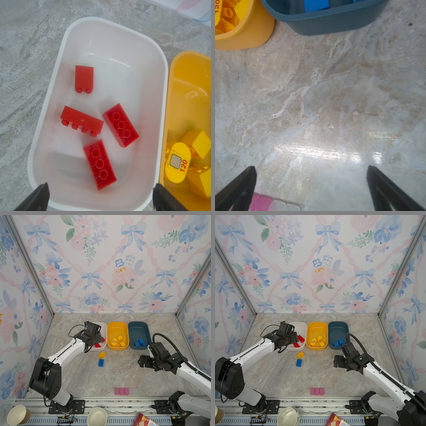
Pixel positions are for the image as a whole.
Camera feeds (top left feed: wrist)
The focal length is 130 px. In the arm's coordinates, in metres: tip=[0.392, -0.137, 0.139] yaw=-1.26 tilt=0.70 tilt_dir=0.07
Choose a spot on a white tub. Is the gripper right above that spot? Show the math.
White tub: at (94, 18)
Going straight down, the gripper lands at: (84, 166)
Error right in the image ≈ 0.004 m
Error up in the image ≈ 0.202 m
Image right, in the arm's axes = (cos(yaw), sin(yaw)) = (cos(-1.26), sin(-1.26)) = (0.306, -0.952)
Image up, in the arm's axes = (-sin(yaw), cos(yaw)) = (0.952, 0.306)
Move = error right × image right + error up × image up = 0.004 × (0.306, -0.952) + 0.202 × (0.952, 0.306) = (0.194, 0.058) m
New position = tip + move = (0.392, -0.137) + (0.194, 0.058) = (0.586, -0.079) m
Length of the move = √(0.194² + 0.058²) = 0.202 m
Lined up (within 0.02 m)? 0.202 ≥ 0.02, so no
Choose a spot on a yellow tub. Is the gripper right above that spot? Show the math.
Yellow tub: at (207, 110)
Going straight down, the gripper lands at: (84, 166)
Error right in the image ≈ 0.265 m
Error up in the image ≈ 0.101 m
Image right, in the arm's axes = (cos(yaw), sin(yaw)) = (cos(-1.26), sin(-1.26)) = (0.306, -0.952)
Image up, in the arm's axes = (-sin(yaw), cos(yaw)) = (0.952, 0.306)
Move = error right × image right + error up × image up = 0.265 × (0.306, -0.952) + 0.101 × (0.952, 0.306) = (0.177, -0.221) m
New position = tip + move = (0.392, -0.137) + (0.177, -0.221) = (0.569, -0.358) m
Length of the move = √(0.177² + (-0.221)²) = 0.283 m
Lined up (within 0.02 m)? 0.283 ≥ 0.02, so no
